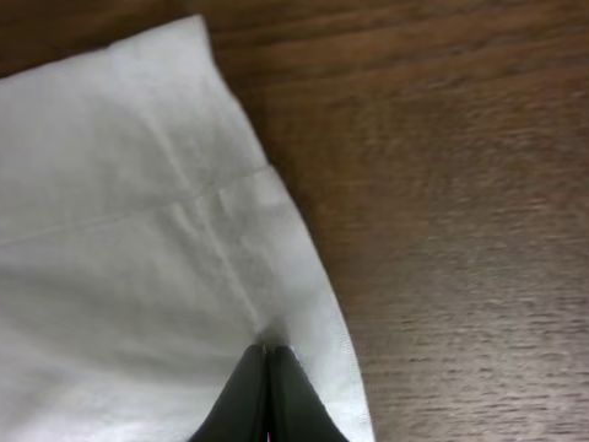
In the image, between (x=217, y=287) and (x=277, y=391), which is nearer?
(x=277, y=391)

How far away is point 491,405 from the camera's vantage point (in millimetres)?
100

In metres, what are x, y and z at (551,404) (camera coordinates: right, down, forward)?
(0.062, 0.044, 0.100)

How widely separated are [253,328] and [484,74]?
7.7 centimetres

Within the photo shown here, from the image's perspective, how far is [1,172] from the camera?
0.300 ft

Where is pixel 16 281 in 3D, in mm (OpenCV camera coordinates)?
(-71, 15, 96)

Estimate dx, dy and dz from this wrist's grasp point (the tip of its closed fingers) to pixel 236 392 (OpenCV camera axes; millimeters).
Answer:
(-3, -5, -26)

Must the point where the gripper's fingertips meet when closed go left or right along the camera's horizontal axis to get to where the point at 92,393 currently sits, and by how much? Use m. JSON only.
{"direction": "left", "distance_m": 0.047}

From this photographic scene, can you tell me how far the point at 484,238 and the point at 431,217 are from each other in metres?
0.013

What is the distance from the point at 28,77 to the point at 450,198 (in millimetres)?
101

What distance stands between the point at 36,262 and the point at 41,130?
3.2 cm

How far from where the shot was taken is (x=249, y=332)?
3.80 inches

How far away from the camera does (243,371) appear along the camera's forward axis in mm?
77

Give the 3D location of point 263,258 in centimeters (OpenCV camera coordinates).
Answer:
(-0.7, 0.9, 9.3)

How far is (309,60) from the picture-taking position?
0.287 feet

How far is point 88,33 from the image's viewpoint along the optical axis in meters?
0.087

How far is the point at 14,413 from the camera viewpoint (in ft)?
0.337

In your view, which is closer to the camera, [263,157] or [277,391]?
[277,391]

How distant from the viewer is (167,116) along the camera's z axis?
88 millimetres

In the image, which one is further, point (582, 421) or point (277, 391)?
point (582, 421)

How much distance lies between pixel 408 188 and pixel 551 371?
0.056 m

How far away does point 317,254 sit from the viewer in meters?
0.093

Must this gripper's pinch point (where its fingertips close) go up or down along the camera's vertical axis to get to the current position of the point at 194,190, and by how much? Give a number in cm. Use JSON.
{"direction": "up", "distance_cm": 4.1}

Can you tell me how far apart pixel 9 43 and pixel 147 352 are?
8.1cm

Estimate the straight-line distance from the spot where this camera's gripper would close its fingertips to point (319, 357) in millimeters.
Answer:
13
